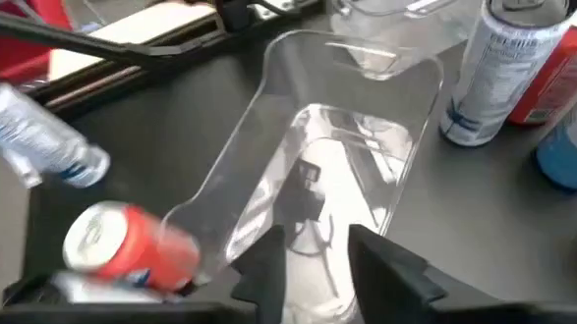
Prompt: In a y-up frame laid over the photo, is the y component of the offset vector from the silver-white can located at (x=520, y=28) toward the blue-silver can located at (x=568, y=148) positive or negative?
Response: Negative

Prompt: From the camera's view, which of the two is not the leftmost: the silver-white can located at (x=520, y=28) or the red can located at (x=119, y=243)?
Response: The silver-white can

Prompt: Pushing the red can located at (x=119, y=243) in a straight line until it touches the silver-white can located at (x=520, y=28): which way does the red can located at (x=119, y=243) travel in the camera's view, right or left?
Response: Right

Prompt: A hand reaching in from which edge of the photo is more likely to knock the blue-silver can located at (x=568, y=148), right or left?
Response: Right

